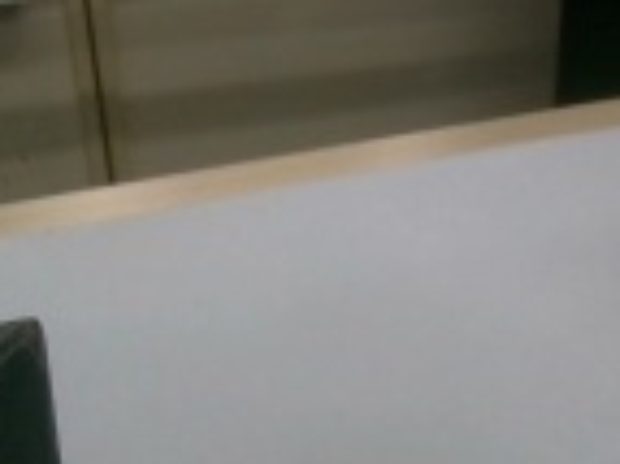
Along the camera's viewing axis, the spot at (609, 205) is 17.0 inches out.
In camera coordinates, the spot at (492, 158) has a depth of 19.5 inches.
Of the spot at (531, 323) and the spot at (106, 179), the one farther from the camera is the spot at (106, 179).
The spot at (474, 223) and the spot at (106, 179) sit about 48.2 inches from each other.
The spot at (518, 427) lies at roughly 10.8 inches from the camera.
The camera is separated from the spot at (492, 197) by 17.5 inches.
